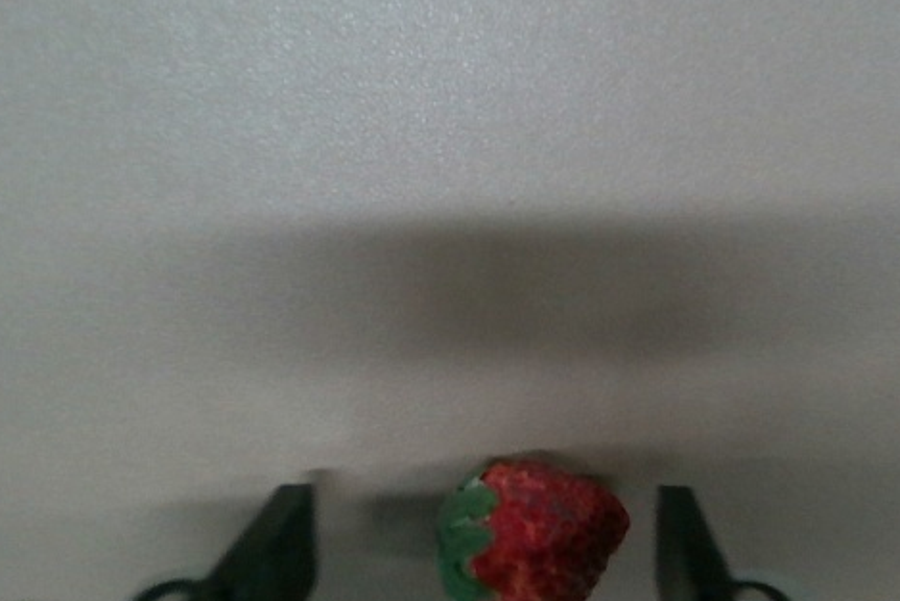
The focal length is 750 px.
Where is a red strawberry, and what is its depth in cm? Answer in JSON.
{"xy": [532, 532], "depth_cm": 14.0}
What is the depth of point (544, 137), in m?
0.149
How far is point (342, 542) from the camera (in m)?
0.156
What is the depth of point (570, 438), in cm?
15.6
